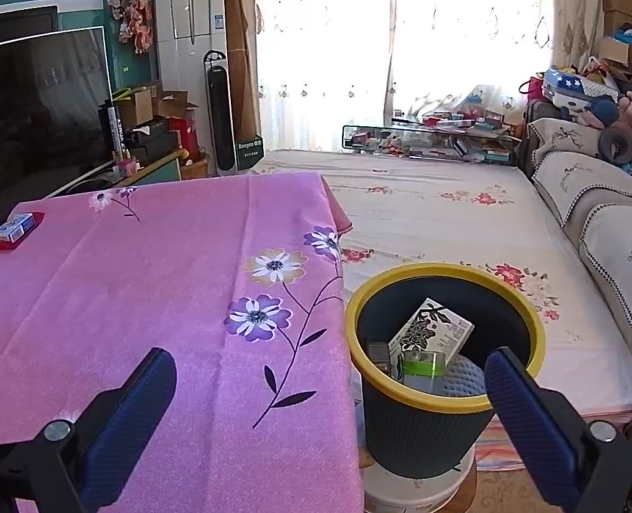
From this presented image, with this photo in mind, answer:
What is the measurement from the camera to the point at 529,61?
2.202 m

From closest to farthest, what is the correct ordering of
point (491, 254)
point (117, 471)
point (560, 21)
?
point (117, 471) < point (491, 254) < point (560, 21)

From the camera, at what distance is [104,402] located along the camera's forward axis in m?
0.075

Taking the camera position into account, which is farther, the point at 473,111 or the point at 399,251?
the point at 473,111

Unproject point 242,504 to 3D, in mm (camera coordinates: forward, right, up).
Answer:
(199, -49, -159)

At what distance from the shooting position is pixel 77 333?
33.1 cm

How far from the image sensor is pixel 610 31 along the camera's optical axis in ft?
5.792

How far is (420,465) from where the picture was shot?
17.31 inches

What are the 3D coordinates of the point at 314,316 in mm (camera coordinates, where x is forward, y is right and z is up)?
(355, -1, -57)

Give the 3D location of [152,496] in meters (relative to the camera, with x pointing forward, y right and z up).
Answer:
(0.198, -0.111, -0.162)

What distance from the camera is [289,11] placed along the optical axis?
8.070 feet

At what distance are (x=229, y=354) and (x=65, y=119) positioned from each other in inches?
78.54

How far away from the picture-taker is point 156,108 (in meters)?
2.101

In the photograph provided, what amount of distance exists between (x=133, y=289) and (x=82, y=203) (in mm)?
321

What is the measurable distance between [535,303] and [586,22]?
2416 millimetres

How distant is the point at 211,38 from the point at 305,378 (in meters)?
2.715

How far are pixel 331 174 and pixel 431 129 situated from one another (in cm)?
86.6

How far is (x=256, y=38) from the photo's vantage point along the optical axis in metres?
2.614

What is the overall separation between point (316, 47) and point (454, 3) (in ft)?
3.655

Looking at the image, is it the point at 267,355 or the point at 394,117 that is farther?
the point at 394,117

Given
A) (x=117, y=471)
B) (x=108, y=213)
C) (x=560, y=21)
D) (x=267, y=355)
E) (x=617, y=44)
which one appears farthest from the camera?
(x=560, y=21)

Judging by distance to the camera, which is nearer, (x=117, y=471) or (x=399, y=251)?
(x=117, y=471)

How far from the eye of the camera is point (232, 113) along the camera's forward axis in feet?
8.645
